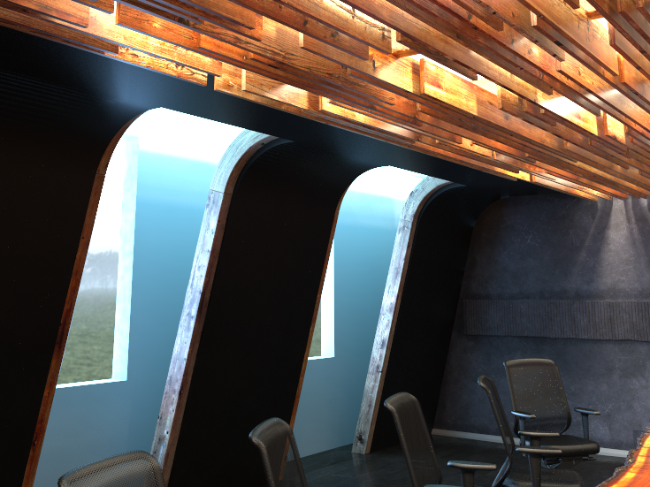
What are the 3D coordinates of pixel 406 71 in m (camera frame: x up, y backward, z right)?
(0.95, -4.23, 0.45)

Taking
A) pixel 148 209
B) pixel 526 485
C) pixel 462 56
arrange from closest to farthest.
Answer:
pixel 462 56
pixel 526 485
pixel 148 209

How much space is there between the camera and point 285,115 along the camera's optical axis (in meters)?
5.35

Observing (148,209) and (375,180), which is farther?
(375,180)

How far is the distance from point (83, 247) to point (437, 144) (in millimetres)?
2715

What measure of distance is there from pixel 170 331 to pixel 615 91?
4.76 meters

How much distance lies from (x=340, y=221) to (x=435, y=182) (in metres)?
1.56

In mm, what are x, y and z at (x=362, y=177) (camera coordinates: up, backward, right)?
(906, -10652, 510)

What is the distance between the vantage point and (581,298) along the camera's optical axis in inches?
385

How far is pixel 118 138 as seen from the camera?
5467mm

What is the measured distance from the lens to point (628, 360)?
947 centimetres

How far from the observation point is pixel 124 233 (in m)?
7.38

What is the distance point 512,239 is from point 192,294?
5.09m

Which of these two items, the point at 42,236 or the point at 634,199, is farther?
the point at 634,199

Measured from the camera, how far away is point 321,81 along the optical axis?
4044 mm

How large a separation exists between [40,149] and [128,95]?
0.75m

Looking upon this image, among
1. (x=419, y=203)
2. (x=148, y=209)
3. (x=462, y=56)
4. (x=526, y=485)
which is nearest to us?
(x=462, y=56)

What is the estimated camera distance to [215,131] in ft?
27.0

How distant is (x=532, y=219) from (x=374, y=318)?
247cm

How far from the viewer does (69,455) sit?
6719 mm

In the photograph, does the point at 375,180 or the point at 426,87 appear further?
the point at 375,180

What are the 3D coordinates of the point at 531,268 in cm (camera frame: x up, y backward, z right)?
(-30, -1015, 264)

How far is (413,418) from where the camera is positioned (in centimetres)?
501
